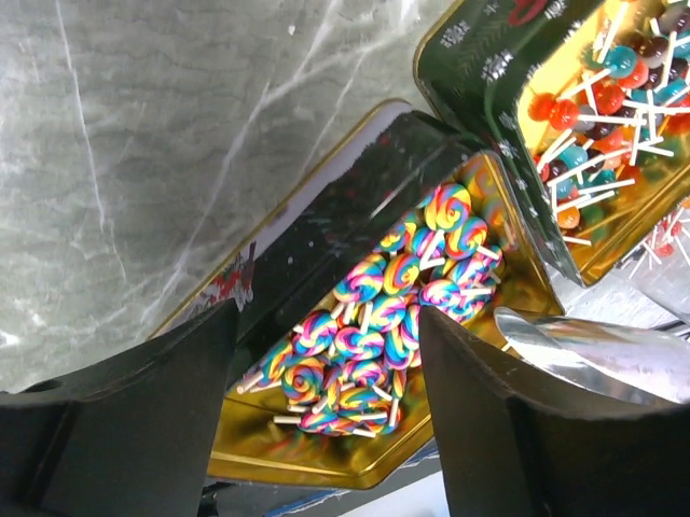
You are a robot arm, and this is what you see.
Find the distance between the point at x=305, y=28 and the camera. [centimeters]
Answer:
14.3 cm.
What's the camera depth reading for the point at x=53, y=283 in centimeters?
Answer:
15.2 cm.
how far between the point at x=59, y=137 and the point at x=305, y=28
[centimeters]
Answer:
8.6 cm.
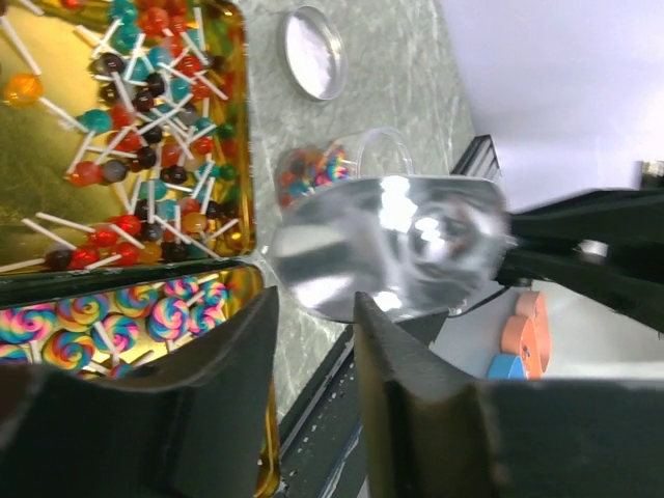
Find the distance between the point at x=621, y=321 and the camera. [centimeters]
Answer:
100.4 cm.
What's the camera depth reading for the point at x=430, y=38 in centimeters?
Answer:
59.4 cm.
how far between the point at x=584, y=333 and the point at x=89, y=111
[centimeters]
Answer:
122.3 cm.
